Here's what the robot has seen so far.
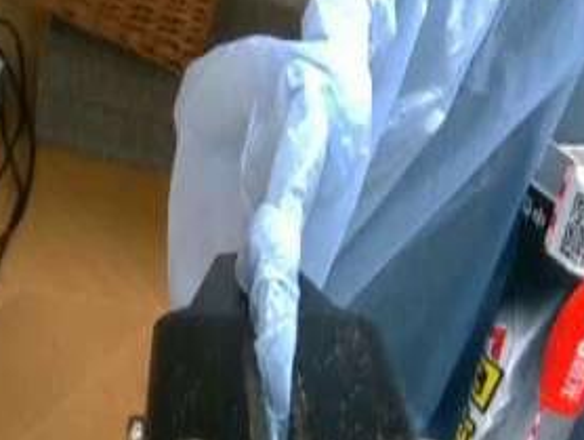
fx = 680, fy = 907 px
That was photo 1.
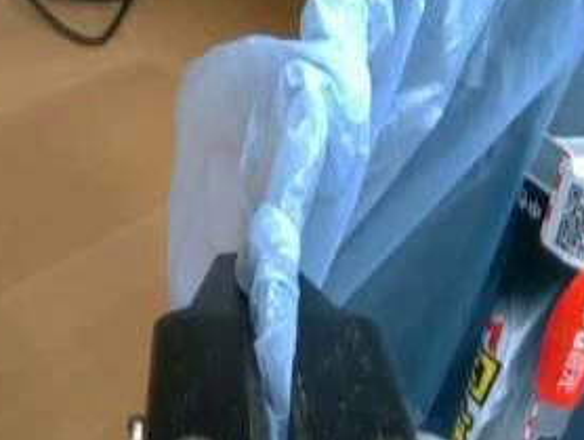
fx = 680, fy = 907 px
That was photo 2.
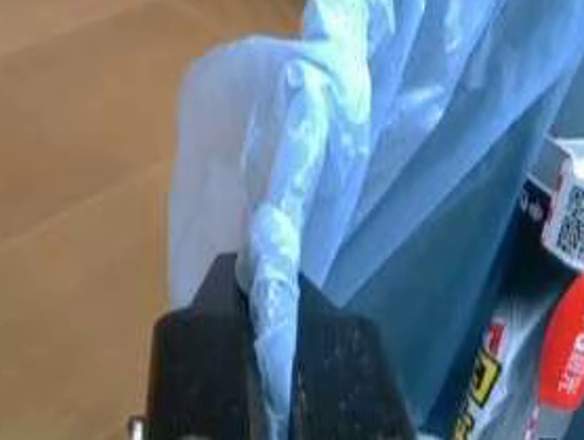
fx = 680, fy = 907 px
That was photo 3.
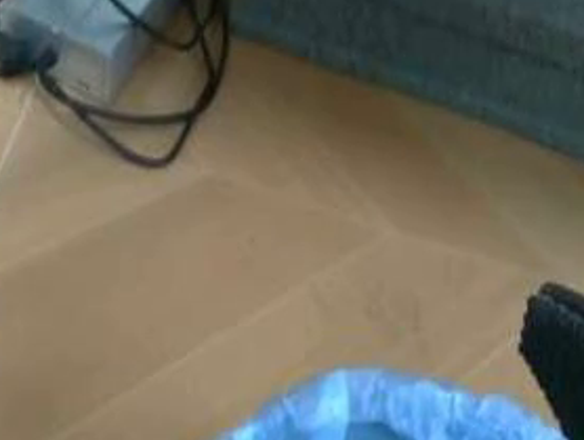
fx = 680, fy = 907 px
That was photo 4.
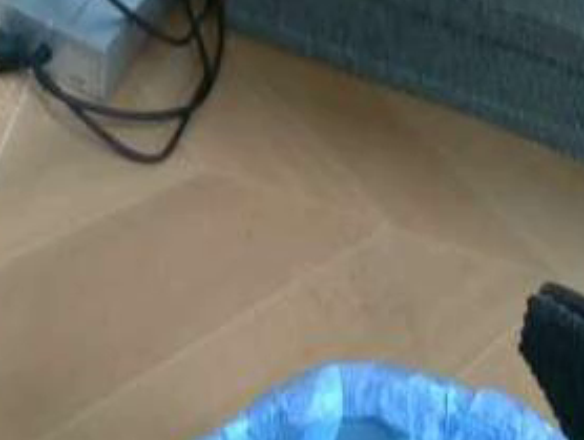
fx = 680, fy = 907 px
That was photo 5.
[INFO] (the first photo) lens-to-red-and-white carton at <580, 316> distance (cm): 20.7
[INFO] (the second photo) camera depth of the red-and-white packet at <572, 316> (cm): 20.3
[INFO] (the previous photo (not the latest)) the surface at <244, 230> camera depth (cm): 66.0
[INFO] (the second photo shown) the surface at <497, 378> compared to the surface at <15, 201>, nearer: surface at <497, 378>
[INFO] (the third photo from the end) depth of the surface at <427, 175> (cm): 18.4
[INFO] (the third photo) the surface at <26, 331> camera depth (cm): 47.5
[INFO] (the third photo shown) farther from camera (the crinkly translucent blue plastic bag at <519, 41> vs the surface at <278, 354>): crinkly translucent blue plastic bag at <519, 41>
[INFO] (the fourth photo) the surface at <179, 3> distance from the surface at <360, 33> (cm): 22.0
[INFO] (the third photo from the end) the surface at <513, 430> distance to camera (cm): 22.0
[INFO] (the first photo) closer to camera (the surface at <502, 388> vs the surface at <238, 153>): surface at <238, 153>
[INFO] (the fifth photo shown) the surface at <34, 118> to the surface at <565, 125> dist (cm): 62.6
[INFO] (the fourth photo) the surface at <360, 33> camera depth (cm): 83.9
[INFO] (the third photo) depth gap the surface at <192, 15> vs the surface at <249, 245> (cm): 58.5
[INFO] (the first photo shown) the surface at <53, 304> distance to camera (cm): 86.3
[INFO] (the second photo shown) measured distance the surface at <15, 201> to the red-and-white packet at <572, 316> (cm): 50.1
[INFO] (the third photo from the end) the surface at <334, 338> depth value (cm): 10.2
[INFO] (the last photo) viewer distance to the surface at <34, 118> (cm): 66.4
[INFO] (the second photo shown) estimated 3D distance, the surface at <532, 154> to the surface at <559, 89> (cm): 1.7
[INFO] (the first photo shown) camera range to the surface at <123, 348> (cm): 86.9
